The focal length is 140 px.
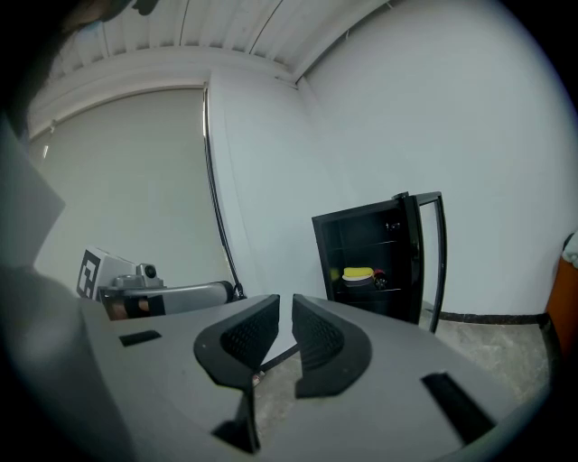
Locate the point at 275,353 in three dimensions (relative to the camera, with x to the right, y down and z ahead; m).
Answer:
(-0.108, 0.932, 0.821)

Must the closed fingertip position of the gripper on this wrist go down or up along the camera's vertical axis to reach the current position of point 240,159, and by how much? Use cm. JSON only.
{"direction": "up", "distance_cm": 53.3}

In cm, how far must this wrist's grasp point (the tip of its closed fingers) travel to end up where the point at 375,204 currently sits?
50.3

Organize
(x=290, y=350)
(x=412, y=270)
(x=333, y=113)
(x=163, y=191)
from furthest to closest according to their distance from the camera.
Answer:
(x=333, y=113) > (x=290, y=350) > (x=163, y=191) > (x=412, y=270)

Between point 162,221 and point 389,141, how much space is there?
166.2 cm

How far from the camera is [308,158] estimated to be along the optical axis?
1178 mm

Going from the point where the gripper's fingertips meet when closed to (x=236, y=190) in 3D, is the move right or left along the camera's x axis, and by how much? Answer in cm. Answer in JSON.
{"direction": "left", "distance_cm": 32.6}

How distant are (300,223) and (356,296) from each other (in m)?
0.63

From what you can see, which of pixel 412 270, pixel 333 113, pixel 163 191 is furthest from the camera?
pixel 333 113

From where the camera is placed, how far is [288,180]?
3.384ft

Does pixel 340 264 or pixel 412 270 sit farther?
pixel 340 264

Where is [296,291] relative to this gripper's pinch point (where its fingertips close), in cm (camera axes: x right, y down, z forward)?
(6.2, 40.7, 86.8)

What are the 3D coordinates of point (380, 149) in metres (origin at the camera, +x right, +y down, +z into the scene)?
(0.712, -0.631, 0.859)

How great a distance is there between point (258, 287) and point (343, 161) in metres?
1.25

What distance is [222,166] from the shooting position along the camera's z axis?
769 millimetres

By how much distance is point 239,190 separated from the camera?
81.9 centimetres

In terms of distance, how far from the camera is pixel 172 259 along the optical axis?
2.209 ft

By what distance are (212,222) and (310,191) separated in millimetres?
800

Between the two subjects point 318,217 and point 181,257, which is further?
point 181,257

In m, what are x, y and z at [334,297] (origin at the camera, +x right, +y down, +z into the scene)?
(0.219, 0.327, 0.604)

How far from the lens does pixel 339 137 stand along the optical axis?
108.8 cm

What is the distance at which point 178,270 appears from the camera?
0.69 metres

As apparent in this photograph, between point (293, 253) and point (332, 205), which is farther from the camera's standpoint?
point (332, 205)

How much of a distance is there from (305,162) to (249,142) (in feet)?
1.69

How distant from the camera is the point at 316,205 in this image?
116.5 centimetres

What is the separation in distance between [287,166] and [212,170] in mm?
563

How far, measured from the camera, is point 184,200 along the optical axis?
0.74 m
